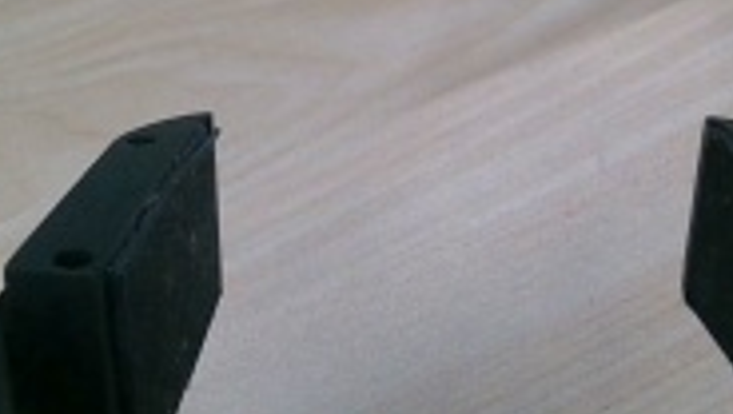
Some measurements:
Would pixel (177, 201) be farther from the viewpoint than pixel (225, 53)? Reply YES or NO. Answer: NO
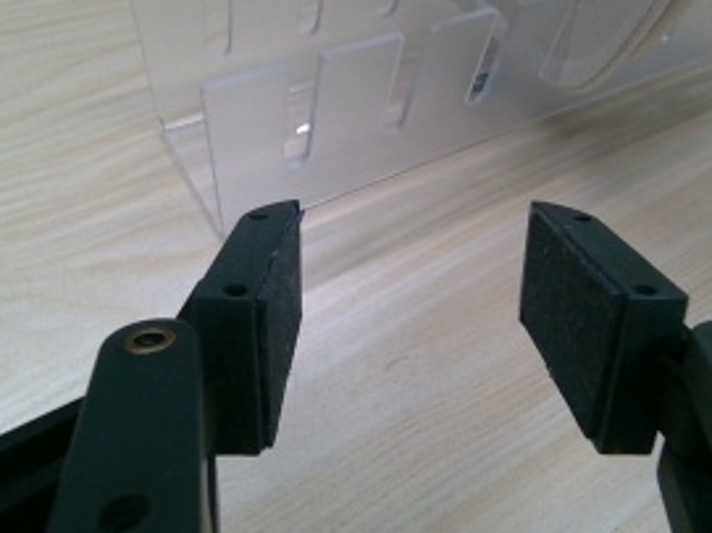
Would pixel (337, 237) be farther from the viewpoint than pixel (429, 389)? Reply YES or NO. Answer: YES
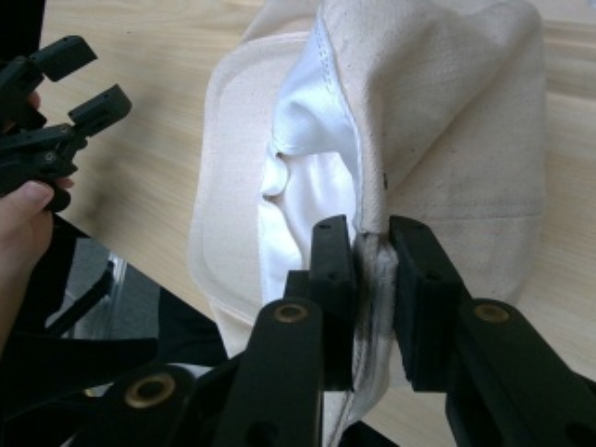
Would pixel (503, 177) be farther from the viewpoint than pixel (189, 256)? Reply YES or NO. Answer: NO
